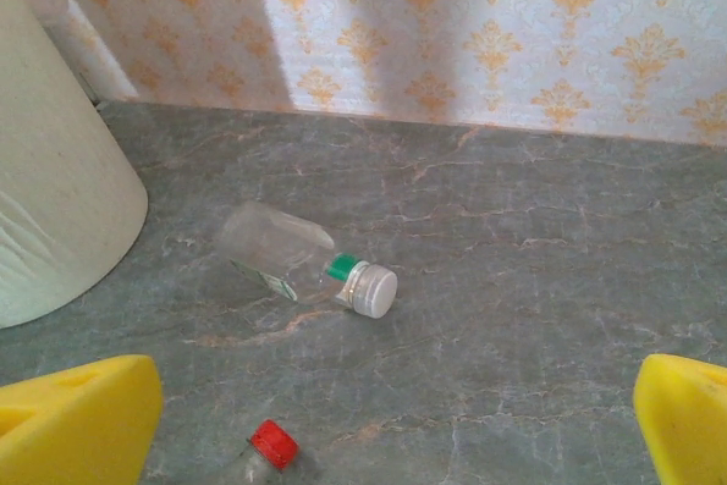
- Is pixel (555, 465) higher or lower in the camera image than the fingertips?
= Lower
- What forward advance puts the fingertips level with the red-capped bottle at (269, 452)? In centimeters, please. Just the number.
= 13.1
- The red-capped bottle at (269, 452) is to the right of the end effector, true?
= Nope
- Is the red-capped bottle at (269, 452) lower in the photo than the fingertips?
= Yep
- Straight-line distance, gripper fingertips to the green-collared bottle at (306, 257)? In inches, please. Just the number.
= 11.8
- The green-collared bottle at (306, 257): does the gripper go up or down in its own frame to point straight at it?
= down
